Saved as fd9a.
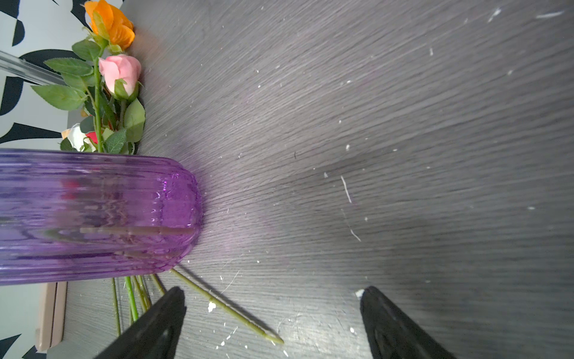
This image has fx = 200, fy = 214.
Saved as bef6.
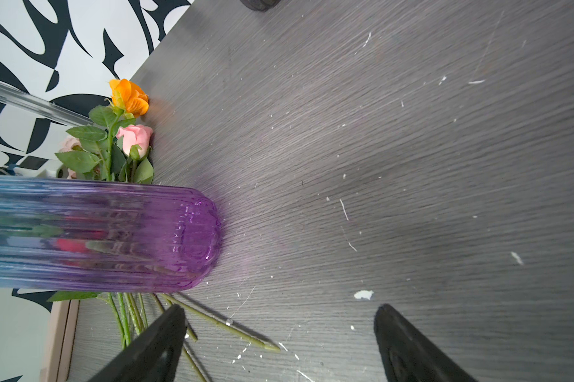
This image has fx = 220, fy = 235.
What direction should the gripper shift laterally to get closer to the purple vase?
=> left
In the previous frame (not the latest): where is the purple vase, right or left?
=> left
